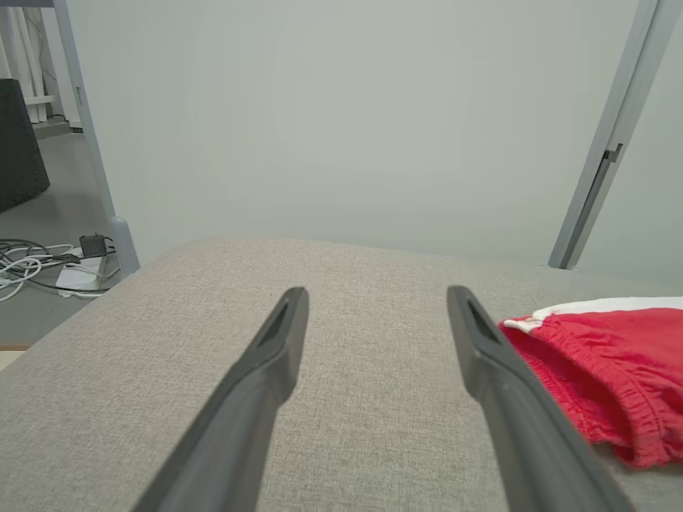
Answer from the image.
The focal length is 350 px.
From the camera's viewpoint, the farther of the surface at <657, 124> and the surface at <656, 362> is the surface at <657, 124>.
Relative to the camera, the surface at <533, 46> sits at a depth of 19.4 inches.
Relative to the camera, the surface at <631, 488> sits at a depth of 6.7 inches.
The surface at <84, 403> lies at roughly 9.3 inches from the camera.
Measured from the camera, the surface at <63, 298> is 40.1 inches away.
